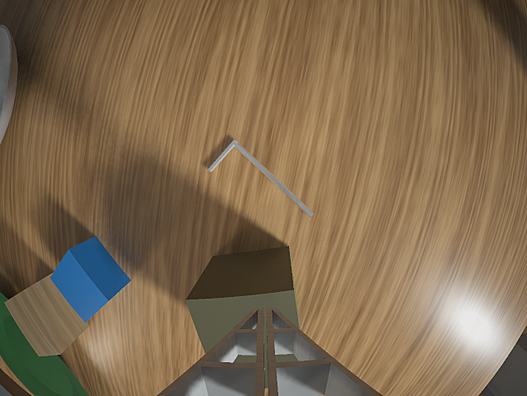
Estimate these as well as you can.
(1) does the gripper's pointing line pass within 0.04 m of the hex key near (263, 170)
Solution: no
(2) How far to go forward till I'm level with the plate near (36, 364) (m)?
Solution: Only counting the approach direction, the plate near (36, 364) is forward of the fingertip plane by 0.08 m.
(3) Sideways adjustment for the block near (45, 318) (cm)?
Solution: The horizontal offset in the image from the tool tip to the block near (45, 318) is 19 cm to the left.
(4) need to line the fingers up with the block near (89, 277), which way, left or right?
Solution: The block near (89, 277) lies to the gripper's left.
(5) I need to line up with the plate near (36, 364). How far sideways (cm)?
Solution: The arm's lateral step to align the jaws with the plate near (36, 364) is 34 cm to the left.
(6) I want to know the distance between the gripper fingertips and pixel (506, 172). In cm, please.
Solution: Pixel (506, 172) is located 21 cm from the end effector's fingertips.
